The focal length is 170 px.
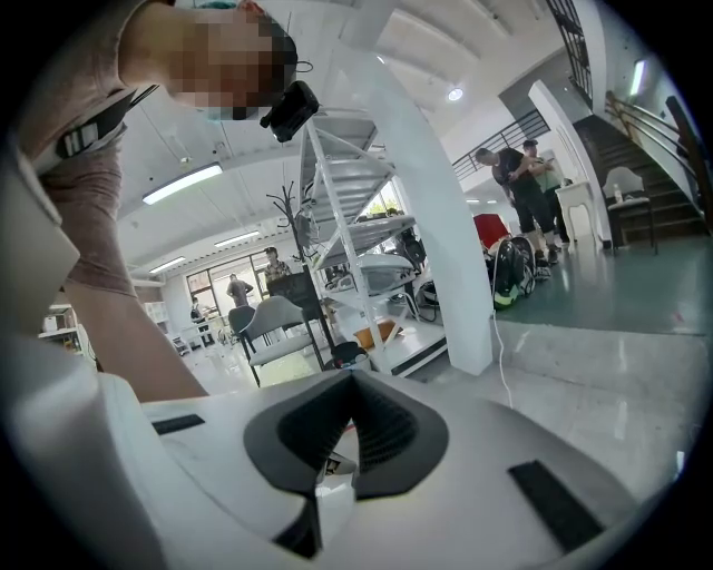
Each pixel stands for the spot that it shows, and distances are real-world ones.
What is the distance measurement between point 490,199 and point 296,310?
8.734 meters

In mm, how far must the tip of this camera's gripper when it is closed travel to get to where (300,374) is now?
679

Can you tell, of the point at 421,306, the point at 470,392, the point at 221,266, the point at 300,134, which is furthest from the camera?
the point at 221,266

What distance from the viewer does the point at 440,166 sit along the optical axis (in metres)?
0.725

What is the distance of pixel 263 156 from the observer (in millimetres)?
1736

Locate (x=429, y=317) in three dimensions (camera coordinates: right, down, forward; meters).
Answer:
(0.574, 0.266, 1.225)

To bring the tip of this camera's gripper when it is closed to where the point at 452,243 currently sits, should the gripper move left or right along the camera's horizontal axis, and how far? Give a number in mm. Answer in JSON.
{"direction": "right", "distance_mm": 486}

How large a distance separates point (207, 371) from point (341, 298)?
297.9cm

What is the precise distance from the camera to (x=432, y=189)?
741mm

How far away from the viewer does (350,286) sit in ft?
5.136

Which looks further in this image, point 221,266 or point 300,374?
point 221,266

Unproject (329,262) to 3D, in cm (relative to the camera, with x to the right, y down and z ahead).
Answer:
(-29.4, -24.2, 187.1)

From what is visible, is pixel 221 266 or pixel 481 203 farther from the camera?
pixel 481 203

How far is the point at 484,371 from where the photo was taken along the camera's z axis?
2.409 feet

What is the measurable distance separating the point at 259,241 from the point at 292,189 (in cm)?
216.6

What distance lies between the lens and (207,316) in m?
3.949

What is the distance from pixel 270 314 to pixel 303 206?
34.31 inches

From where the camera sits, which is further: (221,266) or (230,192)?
(221,266)

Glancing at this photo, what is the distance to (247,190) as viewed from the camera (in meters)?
2.413

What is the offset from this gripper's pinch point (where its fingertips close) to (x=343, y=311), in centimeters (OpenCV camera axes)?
(-10.6, 21.7, 151.4)

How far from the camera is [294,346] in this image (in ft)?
3.090

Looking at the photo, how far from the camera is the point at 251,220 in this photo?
10.519ft

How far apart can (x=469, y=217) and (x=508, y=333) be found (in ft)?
2.068

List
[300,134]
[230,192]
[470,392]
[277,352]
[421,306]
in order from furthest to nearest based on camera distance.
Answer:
[230,192]
[300,134]
[421,306]
[277,352]
[470,392]

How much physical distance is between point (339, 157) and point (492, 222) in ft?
6.417

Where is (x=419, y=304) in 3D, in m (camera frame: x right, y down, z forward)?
(0.537, 0.175, 1.348)

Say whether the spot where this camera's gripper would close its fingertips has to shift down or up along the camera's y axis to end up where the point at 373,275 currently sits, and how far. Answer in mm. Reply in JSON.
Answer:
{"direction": "up", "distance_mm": 96}
